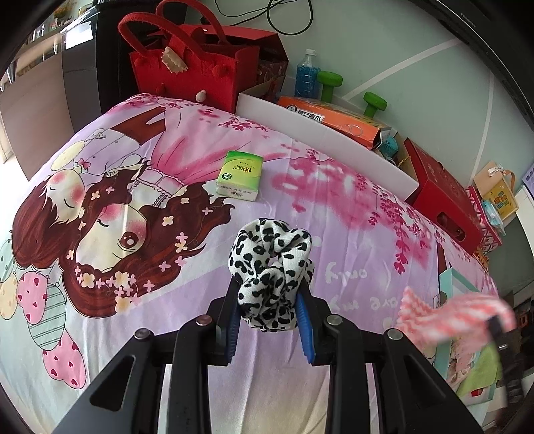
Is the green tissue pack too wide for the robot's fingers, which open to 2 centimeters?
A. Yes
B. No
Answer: A
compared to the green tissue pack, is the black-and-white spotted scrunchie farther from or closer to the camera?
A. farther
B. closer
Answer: B
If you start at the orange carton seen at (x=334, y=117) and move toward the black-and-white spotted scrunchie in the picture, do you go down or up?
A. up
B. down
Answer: B
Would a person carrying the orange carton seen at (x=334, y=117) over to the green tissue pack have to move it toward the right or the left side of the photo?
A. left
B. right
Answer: A
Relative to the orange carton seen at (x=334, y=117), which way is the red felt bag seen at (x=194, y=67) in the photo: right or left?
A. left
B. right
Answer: A
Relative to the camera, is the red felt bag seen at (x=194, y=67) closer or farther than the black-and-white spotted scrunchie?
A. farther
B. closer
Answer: A
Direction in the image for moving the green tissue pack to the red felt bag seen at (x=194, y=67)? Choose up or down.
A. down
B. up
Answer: B
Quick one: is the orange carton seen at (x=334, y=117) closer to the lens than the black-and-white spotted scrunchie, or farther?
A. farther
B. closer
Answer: A
